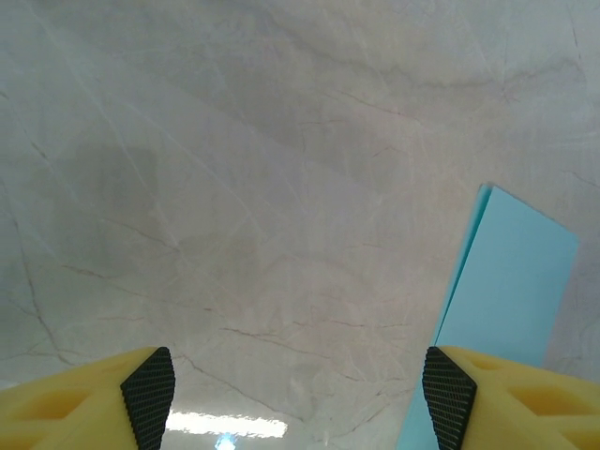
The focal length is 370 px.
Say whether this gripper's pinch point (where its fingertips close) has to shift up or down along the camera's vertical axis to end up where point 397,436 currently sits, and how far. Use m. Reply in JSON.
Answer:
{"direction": "down", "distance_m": 0.066}

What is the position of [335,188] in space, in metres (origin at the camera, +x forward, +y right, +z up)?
(0.144, 0.016, 0.015)

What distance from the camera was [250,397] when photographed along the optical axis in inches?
5.40

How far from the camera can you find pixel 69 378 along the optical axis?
0.073m

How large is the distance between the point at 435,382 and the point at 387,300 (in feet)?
0.251

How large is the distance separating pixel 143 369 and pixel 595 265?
0.284m

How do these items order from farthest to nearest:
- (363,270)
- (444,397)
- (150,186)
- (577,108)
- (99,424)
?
1. (577,108)
2. (363,270)
3. (150,186)
4. (444,397)
5. (99,424)

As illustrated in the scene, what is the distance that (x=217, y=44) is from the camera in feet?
0.388

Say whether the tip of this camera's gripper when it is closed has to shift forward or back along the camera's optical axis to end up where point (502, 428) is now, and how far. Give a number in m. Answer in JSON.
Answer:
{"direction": "back", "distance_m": 0.032}

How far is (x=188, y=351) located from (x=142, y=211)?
0.163ft

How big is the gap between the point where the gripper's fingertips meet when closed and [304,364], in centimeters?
5.7

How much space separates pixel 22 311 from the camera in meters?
0.102

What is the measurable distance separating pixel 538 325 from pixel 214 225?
0.207 metres

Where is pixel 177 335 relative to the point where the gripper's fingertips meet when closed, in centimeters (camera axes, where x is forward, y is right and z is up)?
(3.0, -4.0, -0.1)

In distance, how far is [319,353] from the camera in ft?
0.490

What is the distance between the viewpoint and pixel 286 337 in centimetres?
14.1

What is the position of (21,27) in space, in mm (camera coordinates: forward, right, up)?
(96, -72, 52)

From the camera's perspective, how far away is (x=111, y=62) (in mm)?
106

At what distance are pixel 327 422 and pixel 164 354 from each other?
0.313 ft

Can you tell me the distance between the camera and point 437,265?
17.4 cm

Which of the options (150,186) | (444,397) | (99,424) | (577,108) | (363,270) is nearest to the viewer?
(99,424)

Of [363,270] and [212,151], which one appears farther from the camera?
[363,270]

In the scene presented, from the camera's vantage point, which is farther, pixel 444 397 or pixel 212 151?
pixel 212 151

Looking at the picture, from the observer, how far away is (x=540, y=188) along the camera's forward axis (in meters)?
0.205

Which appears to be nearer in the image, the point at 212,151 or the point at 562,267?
the point at 212,151

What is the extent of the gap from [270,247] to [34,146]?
3.05 inches

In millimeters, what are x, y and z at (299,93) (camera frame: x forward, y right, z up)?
(133, 2, 48)
